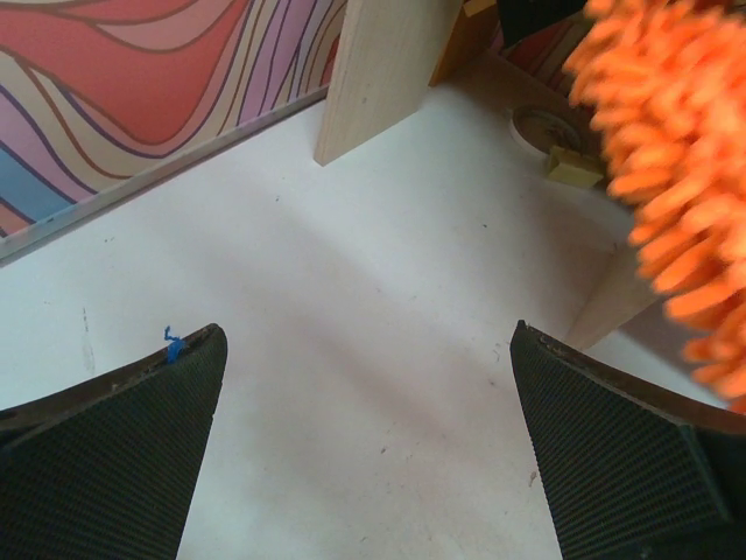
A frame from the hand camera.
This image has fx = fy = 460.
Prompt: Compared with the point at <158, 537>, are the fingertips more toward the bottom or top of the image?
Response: The fingertips are nearer the top of the image than the point at <158, 537>.

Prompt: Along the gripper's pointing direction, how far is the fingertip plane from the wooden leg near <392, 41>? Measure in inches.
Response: Close to 10.8 in.

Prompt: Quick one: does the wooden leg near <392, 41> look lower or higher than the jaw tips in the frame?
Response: The wooden leg near <392, 41> is higher in the frame.

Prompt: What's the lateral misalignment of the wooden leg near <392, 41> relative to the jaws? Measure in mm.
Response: From here, 17 mm right.

